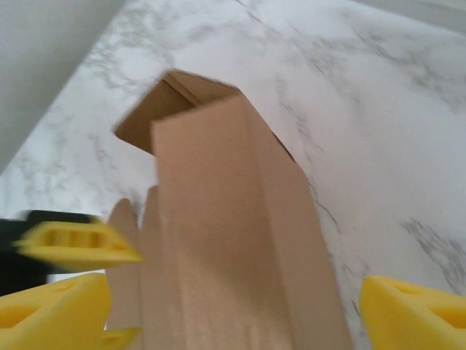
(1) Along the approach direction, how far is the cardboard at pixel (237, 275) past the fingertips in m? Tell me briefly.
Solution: 0.018 meters forward.
